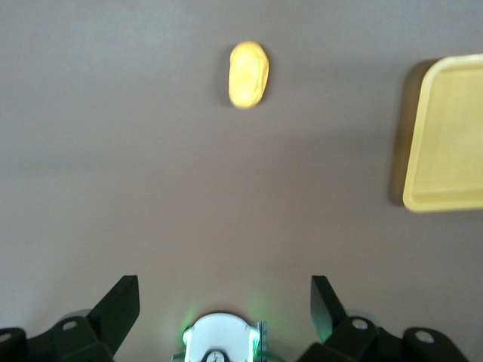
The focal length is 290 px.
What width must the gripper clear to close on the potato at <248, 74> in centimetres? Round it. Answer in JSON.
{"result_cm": 6}
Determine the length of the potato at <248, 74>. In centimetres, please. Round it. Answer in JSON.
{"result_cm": 10}
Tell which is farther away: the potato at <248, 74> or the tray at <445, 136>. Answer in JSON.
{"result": "tray"}
